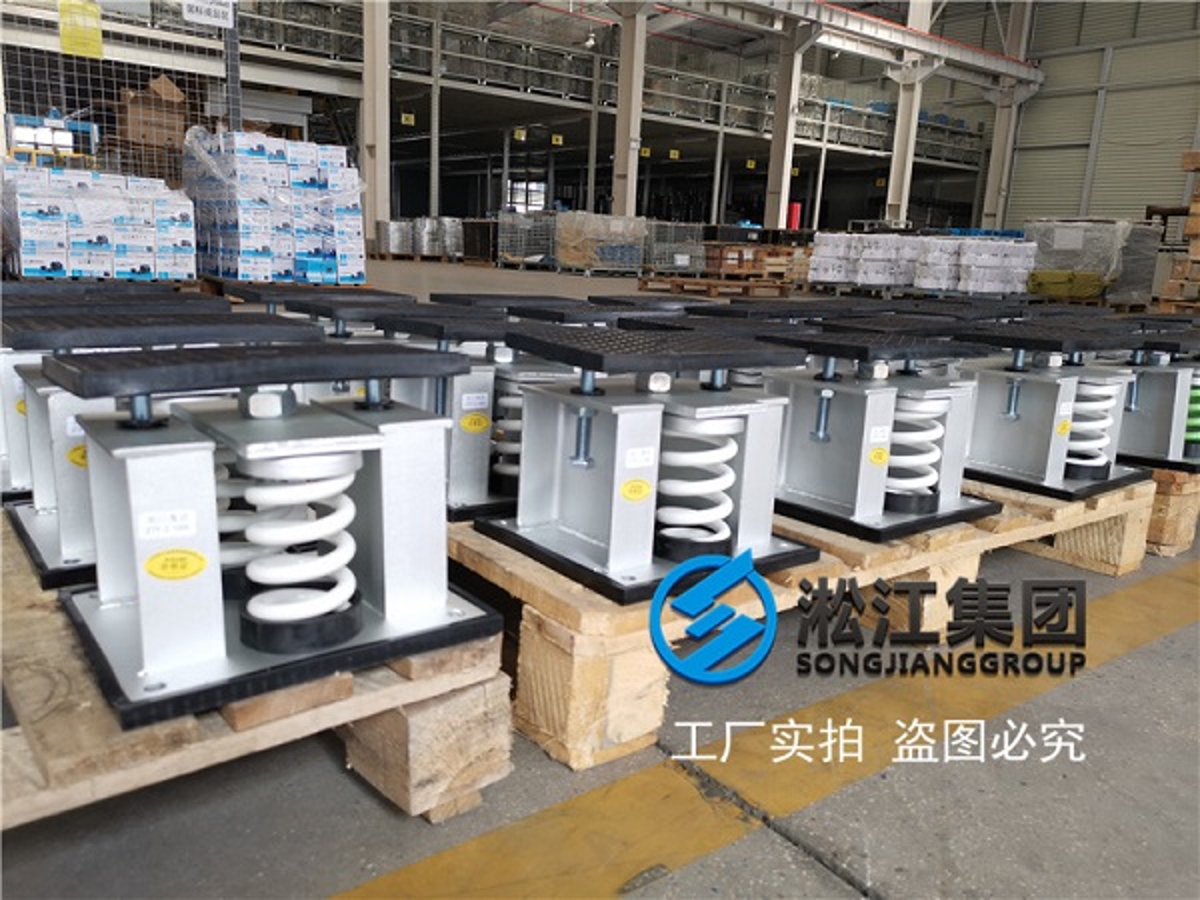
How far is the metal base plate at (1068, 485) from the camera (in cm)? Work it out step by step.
Edges: (964, 478), (1151, 474)
True size ≈ 29.5 cm
Size in pixels = √((1151 - 964)² + (478 - 474)²) = 187 px
Focal length ≈ 940 px
Distance from the camera = focal length × true size / size in pixels = 940 × 29.5 / 187 = 148.3 cm
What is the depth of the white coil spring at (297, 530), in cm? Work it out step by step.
Edges: (292, 456), (292, 622)
True size ≈ 12.2 cm
Size in pixels = 622 - 456 = 166 px
Distance from the camera = focal length × true size / size in pixels = 940 × 12.2 / 166 = 69.1 cm
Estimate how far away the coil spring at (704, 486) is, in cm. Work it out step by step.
Edges: (704, 418), (691, 556)
True size ≈ 13.6 cm
Size in pixels = √((704 - 691)² + (556 - 418)²) = 139 px
Distance from the camera = focal length × true size / size in pixels = 940 × 13.6 / 139 = 92.0 cm
